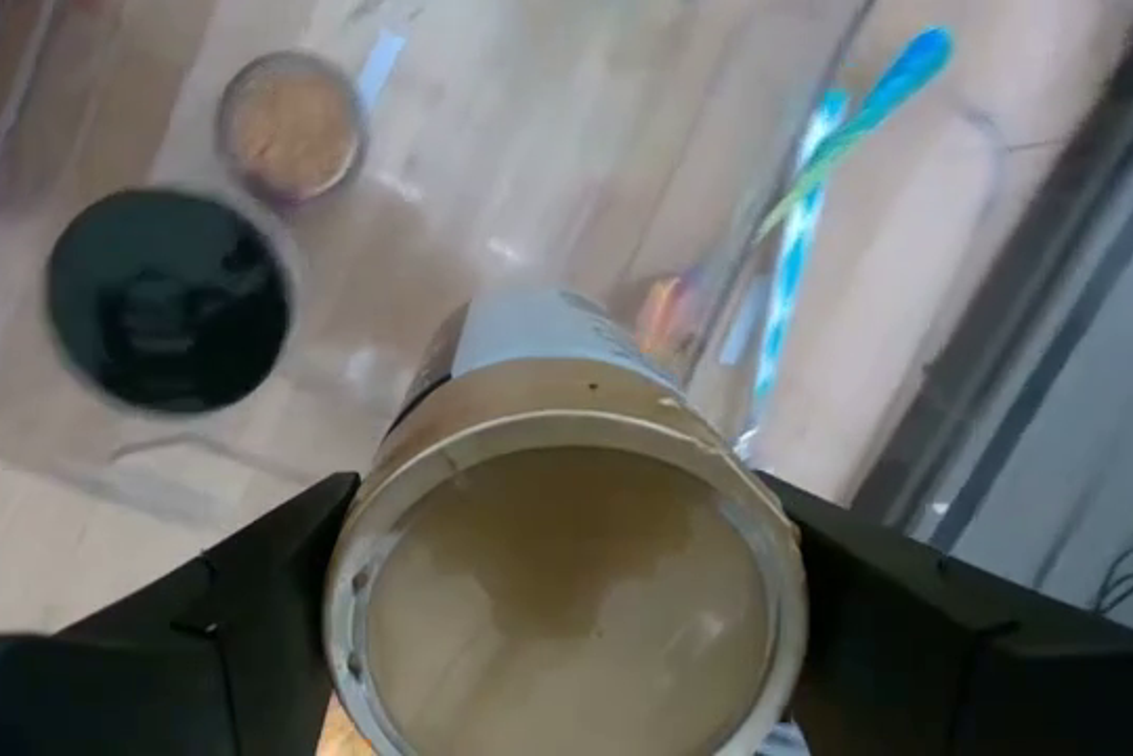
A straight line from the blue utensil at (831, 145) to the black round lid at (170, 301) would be 25.5 cm long.
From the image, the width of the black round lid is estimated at 4.3 cm.
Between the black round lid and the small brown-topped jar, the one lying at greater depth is the small brown-topped jar.
